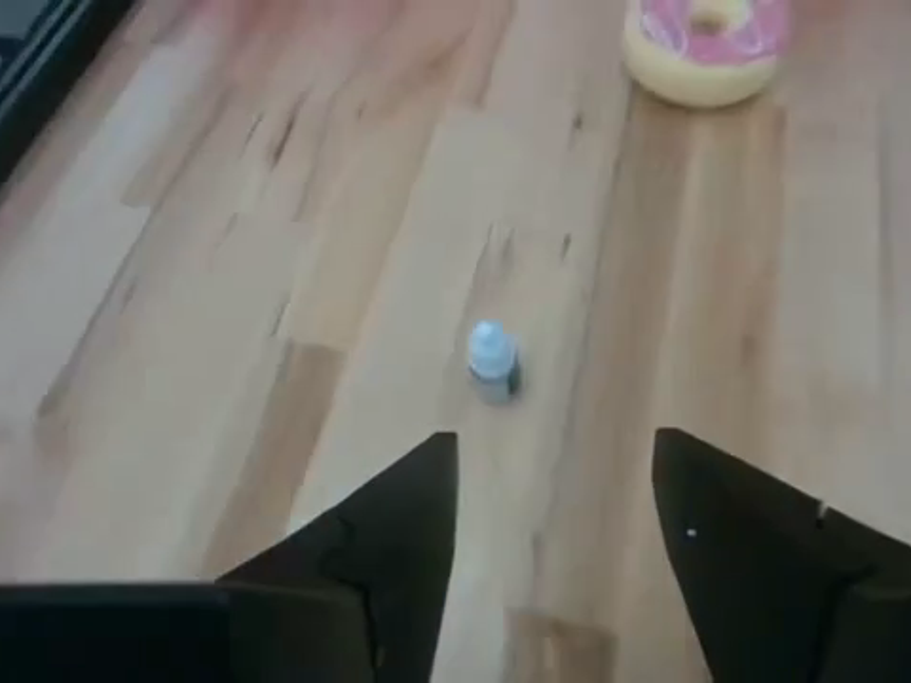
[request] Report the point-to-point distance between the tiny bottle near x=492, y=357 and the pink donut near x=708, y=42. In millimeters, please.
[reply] 198
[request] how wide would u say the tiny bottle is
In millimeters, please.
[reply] 19
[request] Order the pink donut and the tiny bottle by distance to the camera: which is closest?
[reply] tiny bottle
